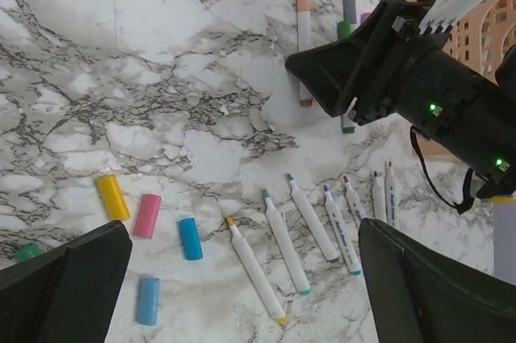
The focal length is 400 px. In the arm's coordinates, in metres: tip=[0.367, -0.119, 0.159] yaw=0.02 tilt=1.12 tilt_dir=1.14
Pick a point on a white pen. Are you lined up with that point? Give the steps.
White pen: pixel (309, 214)
Where the gripper would land, going straight down: (100, 220)
Offset right in the picture ≈ 0.196 m
Offset up in the picture ≈ 0.001 m
Picture right, in the arm's axes = (cos(yaw), sin(yaw)) = (cos(0.02), sin(0.02)) = (1.000, 0.020)
Picture up, in the arm's axes = (-sin(yaw), cos(yaw)) = (-0.020, 1.000)
Move = offset right · picture right + offset up · picture up = 0.196 · (1.000, 0.020) + 0.001 · (-0.020, 1.000) = (0.196, 0.005) m
Goal = tip + move = (0.367, -0.119) + (0.196, 0.005) = (0.563, -0.114) m
Distance to move = √(0.196² + 0.005²) = 0.196 m
Lined up (within 0.02 m)? 0.196 ≥ 0.02, so no
